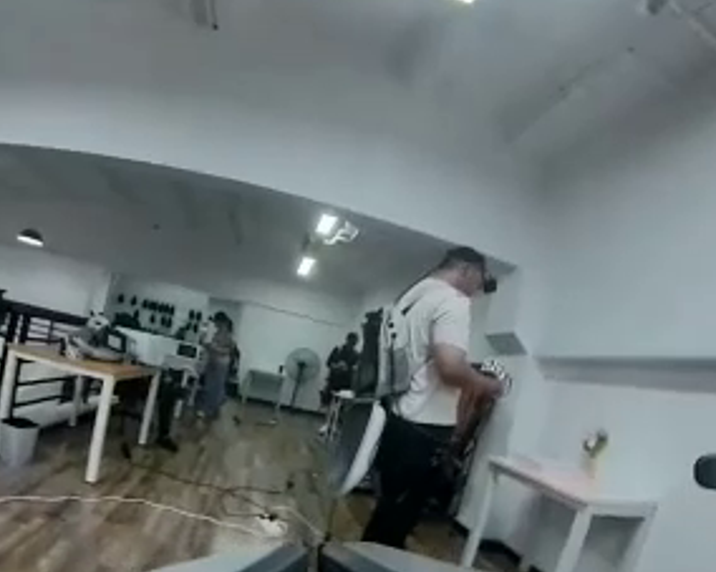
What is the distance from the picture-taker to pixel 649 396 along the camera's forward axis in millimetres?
1869

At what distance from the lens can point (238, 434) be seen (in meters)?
4.446

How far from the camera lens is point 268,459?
143.01 inches

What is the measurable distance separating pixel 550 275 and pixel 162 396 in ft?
11.630

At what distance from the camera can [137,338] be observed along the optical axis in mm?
2631

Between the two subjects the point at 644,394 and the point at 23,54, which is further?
the point at 23,54

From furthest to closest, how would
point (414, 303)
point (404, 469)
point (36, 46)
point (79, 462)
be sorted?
point (36, 46) > point (79, 462) > point (414, 303) > point (404, 469)

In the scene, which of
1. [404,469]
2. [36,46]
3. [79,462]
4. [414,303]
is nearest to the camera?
[404,469]

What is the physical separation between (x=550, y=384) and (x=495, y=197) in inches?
59.44

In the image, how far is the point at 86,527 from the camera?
4.342ft

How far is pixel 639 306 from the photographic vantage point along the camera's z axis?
2060 millimetres

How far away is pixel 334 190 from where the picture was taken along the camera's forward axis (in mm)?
2725

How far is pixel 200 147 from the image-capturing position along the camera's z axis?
254.0cm

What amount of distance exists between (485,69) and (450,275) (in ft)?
5.909

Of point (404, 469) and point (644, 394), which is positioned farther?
point (644, 394)

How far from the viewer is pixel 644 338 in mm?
1961

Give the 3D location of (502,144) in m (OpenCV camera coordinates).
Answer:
(1.227, -1.214, 3.172)

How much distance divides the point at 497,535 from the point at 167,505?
243.4 cm

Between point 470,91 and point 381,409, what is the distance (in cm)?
257.7

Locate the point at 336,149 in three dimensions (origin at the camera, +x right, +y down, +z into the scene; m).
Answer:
(-0.144, -1.005, 2.786)

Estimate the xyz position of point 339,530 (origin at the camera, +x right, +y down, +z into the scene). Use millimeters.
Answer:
(-98, 1668, 2251)

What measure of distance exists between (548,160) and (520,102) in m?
0.645

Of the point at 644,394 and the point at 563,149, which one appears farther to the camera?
the point at 563,149
